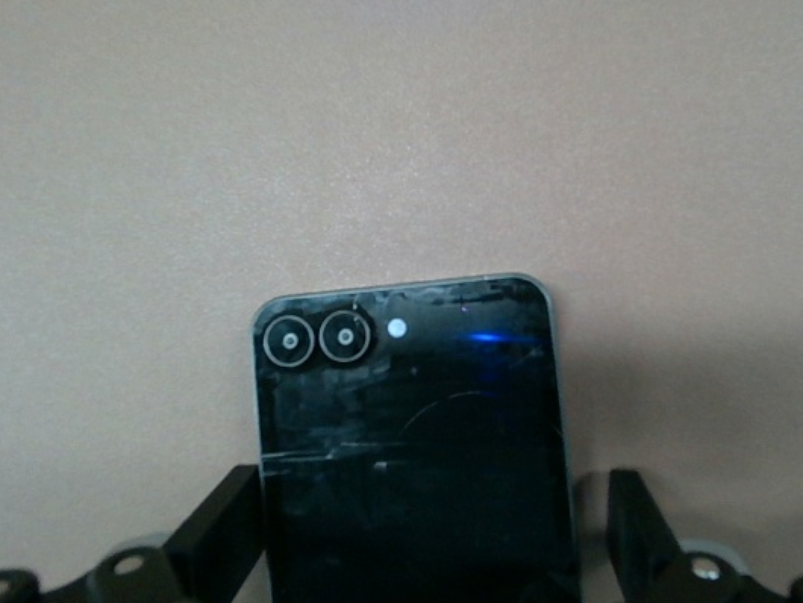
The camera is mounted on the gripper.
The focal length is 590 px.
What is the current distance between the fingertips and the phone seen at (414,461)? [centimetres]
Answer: Around 3.2 cm
